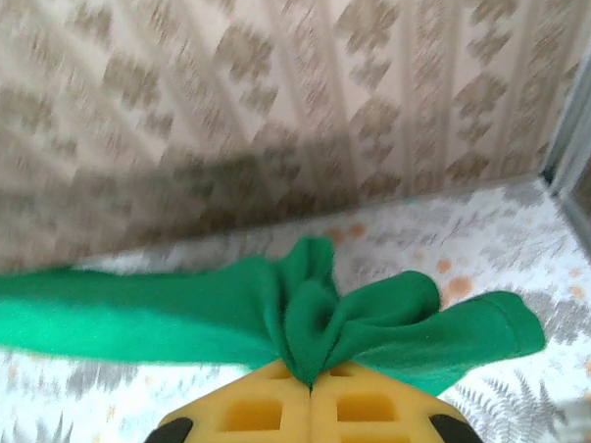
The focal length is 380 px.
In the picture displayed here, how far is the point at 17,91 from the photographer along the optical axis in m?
0.458

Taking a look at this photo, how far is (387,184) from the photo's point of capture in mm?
627

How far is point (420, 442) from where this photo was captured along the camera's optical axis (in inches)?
2.18

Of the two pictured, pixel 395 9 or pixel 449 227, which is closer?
pixel 395 9

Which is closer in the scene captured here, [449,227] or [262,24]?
[262,24]

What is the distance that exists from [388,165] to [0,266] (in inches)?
29.27

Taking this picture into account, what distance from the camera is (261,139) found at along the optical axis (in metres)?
0.539

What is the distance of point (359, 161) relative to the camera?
0.583 m

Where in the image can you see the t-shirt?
(312,305)

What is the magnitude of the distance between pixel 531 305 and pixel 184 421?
1.757 ft

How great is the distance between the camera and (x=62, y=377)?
57.9 cm

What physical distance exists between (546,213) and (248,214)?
0.465 meters

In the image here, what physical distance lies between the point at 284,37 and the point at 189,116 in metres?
0.160

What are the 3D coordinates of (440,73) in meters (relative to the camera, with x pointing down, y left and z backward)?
(-0.186, -0.181, -0.473)

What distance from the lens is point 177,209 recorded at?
64.2 centimetres

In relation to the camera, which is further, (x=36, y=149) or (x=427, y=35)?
(x=36, y=149)

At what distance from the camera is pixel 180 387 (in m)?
0.528

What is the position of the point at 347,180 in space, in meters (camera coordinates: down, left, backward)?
(-0.065, -0.084, -0.615)
